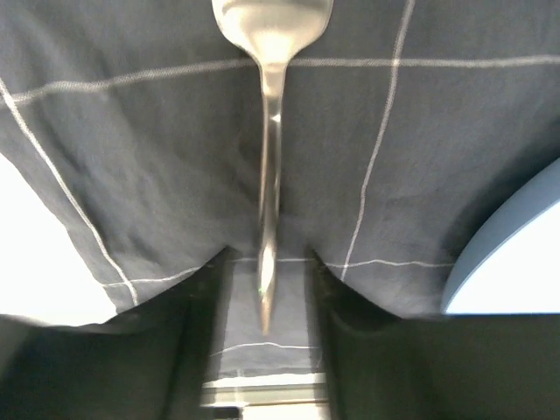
The separation between the fingertips and the silver utensil near (272, 131) measures 2.5 inches.
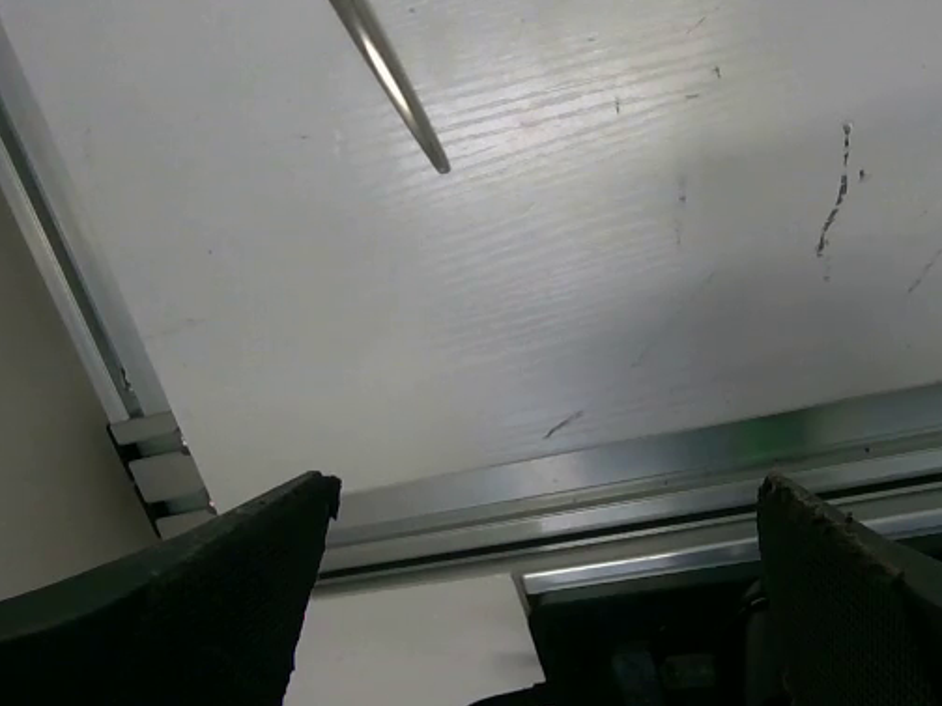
The separation between the fingertips and the thin metal utensil handle near (378, 51) measures 6.5 inches.
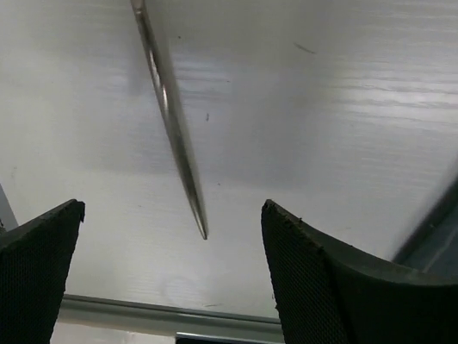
The separation between the fingertips and the fork near (164, 103) measures 2.1 inches.
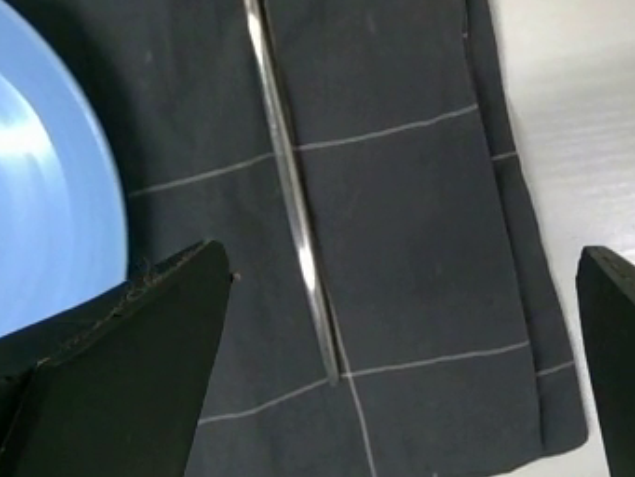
The separation between the fingertips and the spoon near (263, 45) measures 5.3 inches.
